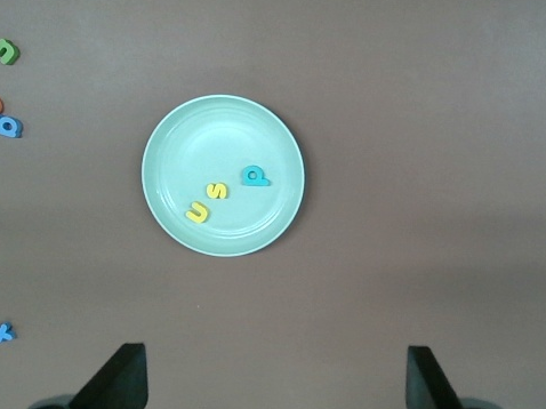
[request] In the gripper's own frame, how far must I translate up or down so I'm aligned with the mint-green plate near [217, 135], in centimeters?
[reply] up: 8.8 cm
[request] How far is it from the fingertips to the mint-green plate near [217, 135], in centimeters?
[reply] roughly 42.0 cm
